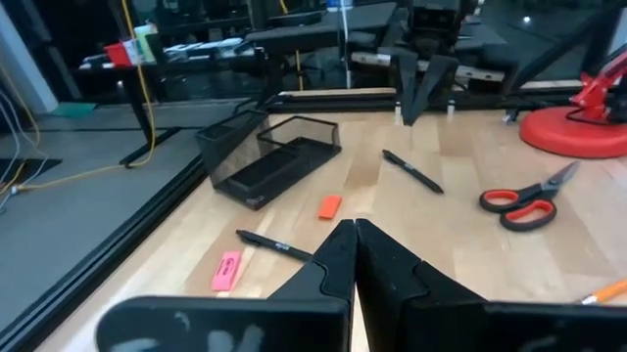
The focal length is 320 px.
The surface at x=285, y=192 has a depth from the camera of 47.8 cm.
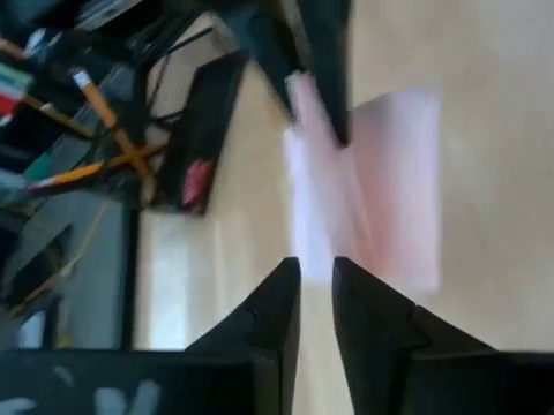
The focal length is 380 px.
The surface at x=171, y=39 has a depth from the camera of 60.0 cm.
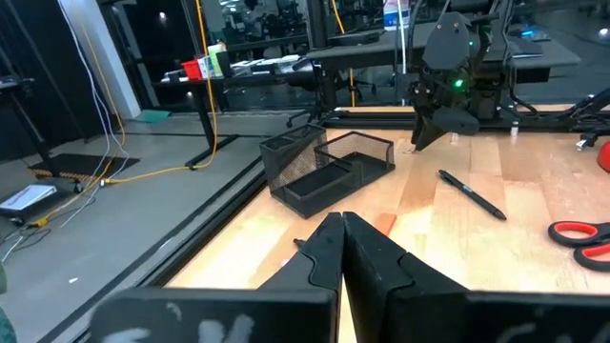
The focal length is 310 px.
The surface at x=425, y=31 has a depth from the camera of 108.1 cm.
